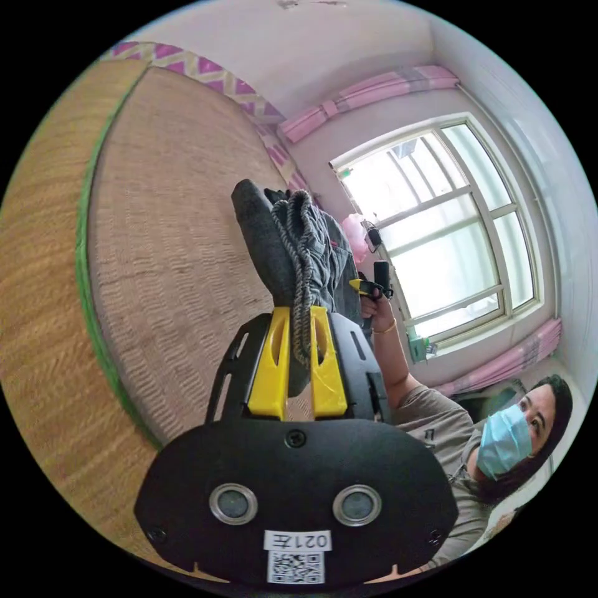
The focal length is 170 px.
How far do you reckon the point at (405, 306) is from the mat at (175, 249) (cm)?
~285.3 centimeters.

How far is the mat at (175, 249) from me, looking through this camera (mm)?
~395 millimeters.

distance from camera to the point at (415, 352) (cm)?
~239.5 centimeters.

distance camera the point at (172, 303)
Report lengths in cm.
~35.3 centimeters.

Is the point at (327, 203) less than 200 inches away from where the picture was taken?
Yes.

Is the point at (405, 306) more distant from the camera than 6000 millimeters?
No.

